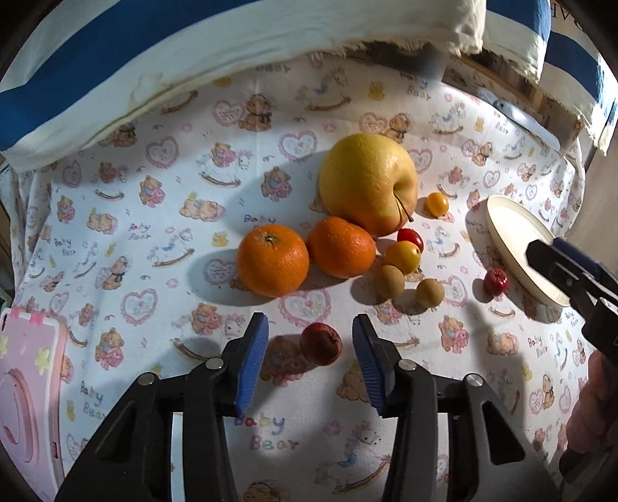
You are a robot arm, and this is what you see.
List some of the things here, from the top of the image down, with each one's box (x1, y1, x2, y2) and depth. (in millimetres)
large yellow apple: [319, 133, 418, 237], 157 mm
small orange tomato: [425, 192, 449, 218], 234 mm
dark red round fruit: [397, 228, 424, 253], 191 mm
yellow cherry tomato: [384, 241, 421, 275], 170 mm
dark red round fruit: [483, 268, 508, 297], 168 mm
dark red round fruit: [300, 322, 343, 366], 126 mm

